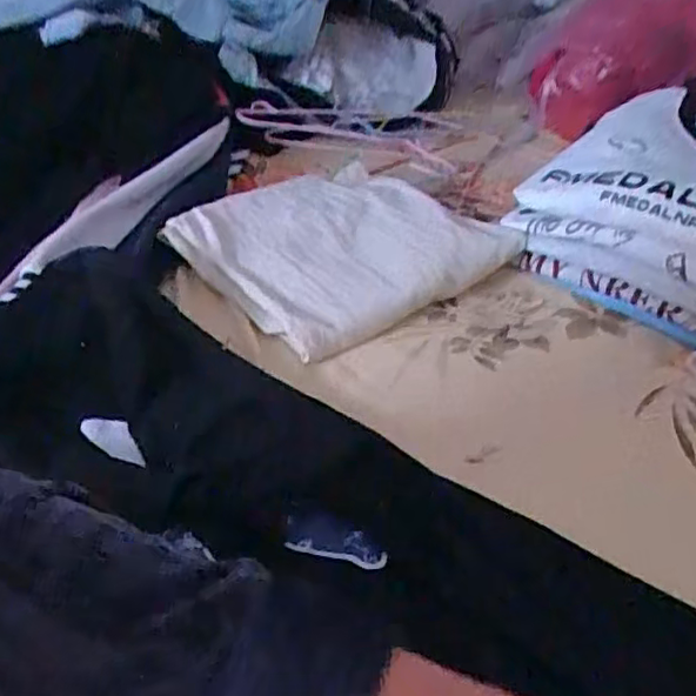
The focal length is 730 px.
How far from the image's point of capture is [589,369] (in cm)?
64.2

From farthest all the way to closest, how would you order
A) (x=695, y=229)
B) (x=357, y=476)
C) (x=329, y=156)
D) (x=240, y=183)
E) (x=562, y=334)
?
(x=329, y=156)
(x=240, y=183)
(x=562, y=334)
(x=695, y=229)
(x=357, y=476)

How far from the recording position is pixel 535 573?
443mm

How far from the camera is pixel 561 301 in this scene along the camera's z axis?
73.8cm

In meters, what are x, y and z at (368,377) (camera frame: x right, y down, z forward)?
(0.018, 0.026, 0.631)

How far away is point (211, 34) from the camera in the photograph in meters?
1.300

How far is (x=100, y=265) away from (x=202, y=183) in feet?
1.031

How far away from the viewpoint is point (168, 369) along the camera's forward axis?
1.969 feet

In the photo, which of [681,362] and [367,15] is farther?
[367,15]

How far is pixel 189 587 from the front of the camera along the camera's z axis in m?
0.280

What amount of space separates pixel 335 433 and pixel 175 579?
26.0cm

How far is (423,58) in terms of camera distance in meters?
1.257

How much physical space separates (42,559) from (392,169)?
82.2 cm

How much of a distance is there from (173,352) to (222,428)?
9.9 cm

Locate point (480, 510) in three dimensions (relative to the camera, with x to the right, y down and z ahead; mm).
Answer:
(88, 109, 488)

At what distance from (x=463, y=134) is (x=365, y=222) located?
48.8cm

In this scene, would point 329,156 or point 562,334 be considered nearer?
point 562,334

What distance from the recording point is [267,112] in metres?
0.988

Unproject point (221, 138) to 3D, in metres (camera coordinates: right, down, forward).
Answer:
(-0.180, -0.299, 1.041)

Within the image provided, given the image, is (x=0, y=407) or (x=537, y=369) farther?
(x=537, y=369)

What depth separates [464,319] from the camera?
71.2cm

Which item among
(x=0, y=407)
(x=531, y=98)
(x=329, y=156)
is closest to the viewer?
(x=0, y=407)

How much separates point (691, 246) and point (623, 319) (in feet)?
0.331
